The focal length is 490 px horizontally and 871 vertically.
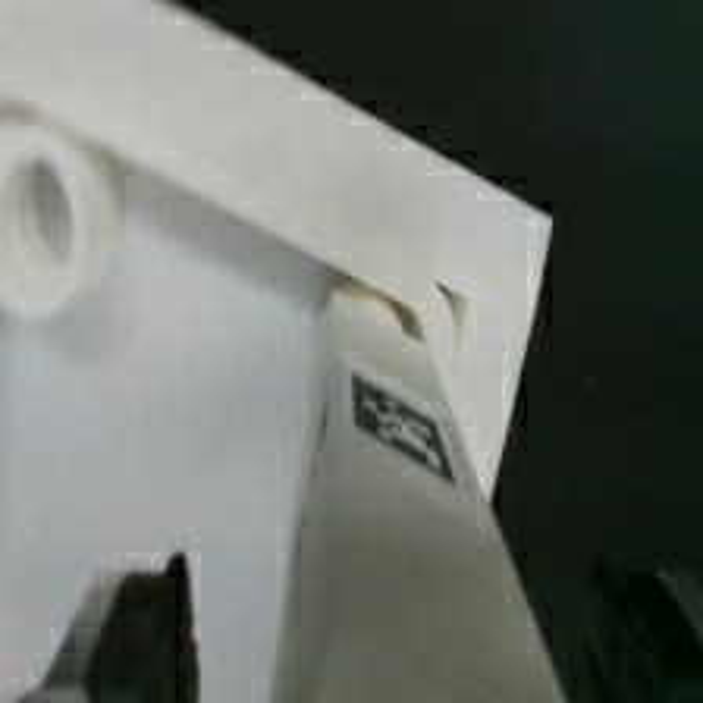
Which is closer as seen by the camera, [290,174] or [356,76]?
[290,174]

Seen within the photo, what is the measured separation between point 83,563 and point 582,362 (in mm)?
192

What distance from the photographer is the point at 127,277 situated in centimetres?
17.2

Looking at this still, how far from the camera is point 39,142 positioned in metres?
0.143

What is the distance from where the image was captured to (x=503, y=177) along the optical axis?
17.7cm

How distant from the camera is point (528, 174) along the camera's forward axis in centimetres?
17.7

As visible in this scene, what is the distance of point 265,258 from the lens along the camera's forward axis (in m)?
0.174

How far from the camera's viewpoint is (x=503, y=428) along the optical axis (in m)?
0.161

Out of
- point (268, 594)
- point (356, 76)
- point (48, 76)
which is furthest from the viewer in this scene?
point (268, 594)

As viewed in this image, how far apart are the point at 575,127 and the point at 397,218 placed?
0.239 feet

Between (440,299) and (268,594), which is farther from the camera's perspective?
(268,594)

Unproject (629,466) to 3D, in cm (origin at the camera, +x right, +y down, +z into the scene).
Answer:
(10.7, 2.6, 19.5)

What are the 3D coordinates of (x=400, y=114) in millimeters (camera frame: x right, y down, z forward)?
(15, -45, 172)

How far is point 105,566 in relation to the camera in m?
0.187

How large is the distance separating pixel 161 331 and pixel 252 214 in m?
0.051

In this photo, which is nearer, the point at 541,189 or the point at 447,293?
the point at 447,293

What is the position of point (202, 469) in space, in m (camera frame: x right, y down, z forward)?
(-0.057, 0.026, 0.184)

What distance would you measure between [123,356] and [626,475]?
0.191 m

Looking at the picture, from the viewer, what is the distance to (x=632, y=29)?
6.76 inches

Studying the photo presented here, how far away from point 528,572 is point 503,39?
0.115 metres

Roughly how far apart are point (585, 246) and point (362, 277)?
87 mm

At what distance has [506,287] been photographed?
0.155 metres

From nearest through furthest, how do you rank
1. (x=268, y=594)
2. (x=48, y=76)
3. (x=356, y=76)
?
(x=48, y=76) → (x=356, y=76) → (x=268, y=594)
